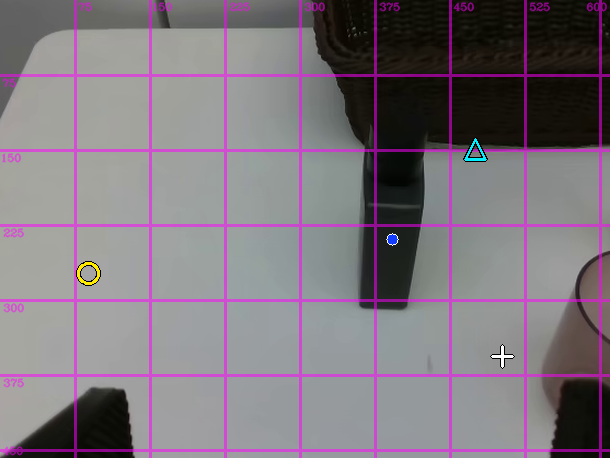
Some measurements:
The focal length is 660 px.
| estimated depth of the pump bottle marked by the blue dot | 38.1cm |
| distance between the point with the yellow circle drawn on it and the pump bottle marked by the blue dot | 22.6cm |
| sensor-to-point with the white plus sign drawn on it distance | 42.1cm |
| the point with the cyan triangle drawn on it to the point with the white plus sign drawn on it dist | 19.2cm |
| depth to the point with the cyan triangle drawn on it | 54.5cm |
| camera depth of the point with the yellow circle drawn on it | 47.5cm |
